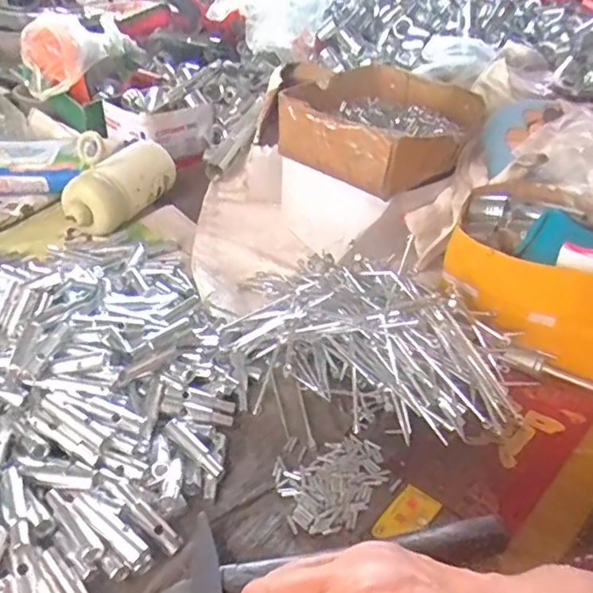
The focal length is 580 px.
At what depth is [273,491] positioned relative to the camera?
14.44 inches

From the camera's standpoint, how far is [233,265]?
0.587 m

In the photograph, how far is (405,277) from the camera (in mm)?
461

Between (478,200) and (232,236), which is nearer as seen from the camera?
(478,200)

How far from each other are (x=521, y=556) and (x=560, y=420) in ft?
0.416

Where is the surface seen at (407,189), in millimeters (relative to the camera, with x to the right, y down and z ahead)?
(104, -100, 539)

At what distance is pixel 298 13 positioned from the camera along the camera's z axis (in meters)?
0.835

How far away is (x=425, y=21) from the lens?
0.888 m

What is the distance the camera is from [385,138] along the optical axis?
50.1 centimetres

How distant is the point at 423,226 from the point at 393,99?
189mm

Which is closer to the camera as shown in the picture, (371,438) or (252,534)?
(252,534)

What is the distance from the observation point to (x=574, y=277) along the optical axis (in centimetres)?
40.9

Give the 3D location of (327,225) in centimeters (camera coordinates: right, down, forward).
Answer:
(3.3, -7.5, 60.6)

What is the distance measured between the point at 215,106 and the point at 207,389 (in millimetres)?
553

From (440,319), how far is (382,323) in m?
0.056

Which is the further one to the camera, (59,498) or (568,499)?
(568,499)

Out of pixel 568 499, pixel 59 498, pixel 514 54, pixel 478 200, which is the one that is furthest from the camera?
pixel 514 54

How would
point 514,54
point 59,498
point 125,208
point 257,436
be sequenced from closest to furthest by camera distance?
point 59,498 < point 257,436 < point 125,208 < point 514,54

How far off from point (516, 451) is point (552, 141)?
0.980ft

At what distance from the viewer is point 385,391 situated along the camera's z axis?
0.416 metres

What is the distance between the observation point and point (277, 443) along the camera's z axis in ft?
1.322

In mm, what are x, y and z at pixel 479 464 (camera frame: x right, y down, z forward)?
(122, 112, 383)

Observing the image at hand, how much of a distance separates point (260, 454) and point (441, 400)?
0.443ft
